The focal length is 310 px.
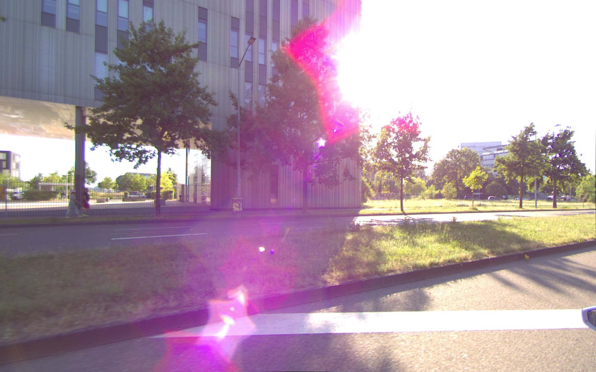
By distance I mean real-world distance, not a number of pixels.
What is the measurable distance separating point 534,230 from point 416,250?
597 cm

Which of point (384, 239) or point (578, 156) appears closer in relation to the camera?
point (384, 239)

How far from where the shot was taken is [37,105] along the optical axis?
70.1 ft

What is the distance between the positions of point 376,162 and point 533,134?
3297cm

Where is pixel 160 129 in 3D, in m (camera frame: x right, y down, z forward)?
(-7.77, -3.15, 17.00)

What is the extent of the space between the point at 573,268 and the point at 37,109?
30612mm

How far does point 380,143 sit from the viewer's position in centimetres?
2539

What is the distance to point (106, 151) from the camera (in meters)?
15.0

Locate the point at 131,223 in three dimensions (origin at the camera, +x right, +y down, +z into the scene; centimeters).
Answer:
(-786, 156, 1423)

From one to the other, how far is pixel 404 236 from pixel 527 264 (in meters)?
2.55

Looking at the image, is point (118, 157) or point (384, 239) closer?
point (384, 239)

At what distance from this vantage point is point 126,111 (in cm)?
1616

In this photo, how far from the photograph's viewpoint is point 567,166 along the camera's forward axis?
4024cm

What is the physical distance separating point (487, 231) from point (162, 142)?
52.6ft

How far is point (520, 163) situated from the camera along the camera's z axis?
3619 centimetres

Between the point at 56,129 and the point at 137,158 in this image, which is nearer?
the point at 137,158

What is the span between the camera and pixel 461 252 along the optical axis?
6.10m

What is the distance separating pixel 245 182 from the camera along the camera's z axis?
2689cm

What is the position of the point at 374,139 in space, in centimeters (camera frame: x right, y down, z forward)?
(648, -407, 2652)

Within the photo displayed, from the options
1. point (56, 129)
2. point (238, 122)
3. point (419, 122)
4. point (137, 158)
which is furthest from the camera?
point (56, 129)

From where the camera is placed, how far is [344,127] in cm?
2001

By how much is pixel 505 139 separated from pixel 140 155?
136ft

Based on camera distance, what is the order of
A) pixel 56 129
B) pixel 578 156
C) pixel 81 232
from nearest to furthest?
pixel 81 232 → pixel 56 129 → pixel 578 156
